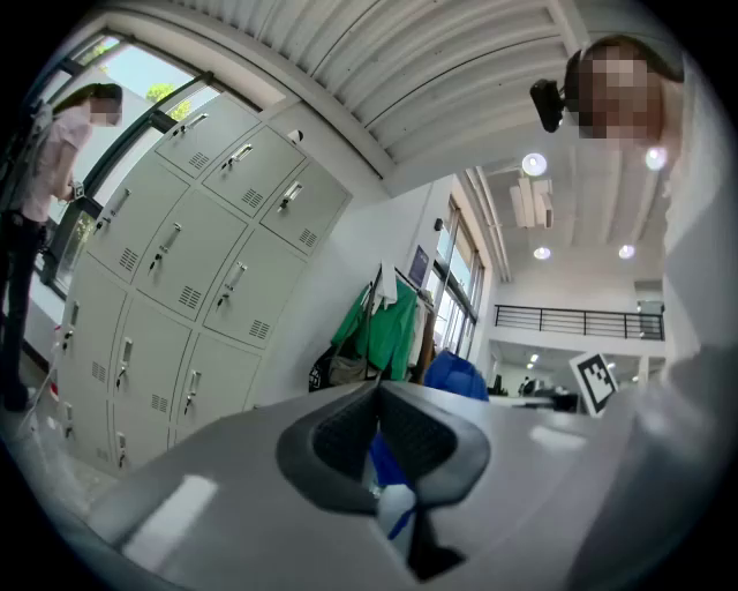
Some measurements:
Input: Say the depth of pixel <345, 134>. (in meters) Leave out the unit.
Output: 1.24
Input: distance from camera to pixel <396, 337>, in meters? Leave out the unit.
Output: 1.22
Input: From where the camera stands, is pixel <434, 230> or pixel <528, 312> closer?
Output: pixel <434, 230>
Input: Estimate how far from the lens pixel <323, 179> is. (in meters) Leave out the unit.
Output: 0.77
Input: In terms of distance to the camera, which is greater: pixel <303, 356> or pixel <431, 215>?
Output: pixel <431, 215>
